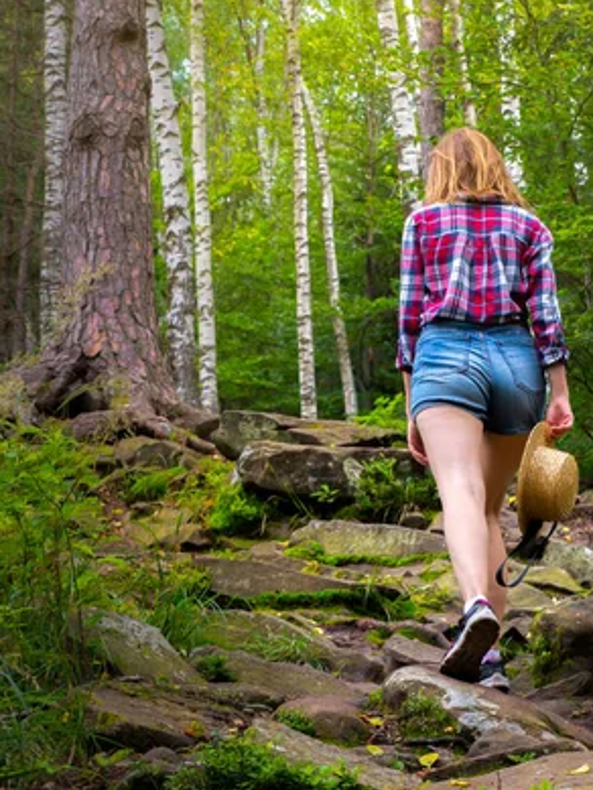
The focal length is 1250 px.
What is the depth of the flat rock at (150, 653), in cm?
397.9
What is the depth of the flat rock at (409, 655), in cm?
513.7
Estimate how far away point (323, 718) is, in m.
3.96
